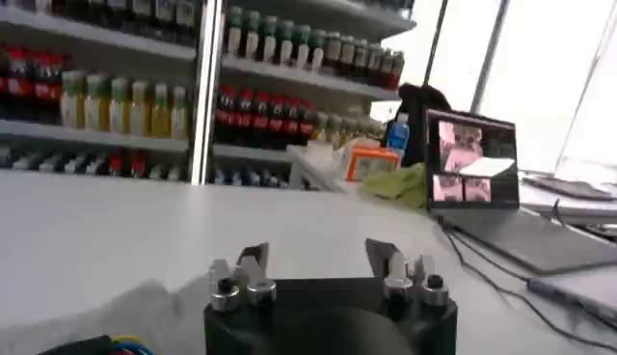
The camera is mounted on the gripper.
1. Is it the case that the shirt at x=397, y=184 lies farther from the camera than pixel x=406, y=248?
Yes.
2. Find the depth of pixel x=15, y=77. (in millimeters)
Approximately 1062 millimeters.
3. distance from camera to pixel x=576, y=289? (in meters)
Approximately 0.471 meters.
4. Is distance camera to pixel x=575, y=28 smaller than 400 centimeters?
Yes.
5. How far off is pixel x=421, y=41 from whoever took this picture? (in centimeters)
Approximately 208.7 centimeters.
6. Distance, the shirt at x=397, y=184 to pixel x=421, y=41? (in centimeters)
Approximately 169.5 centimeters.
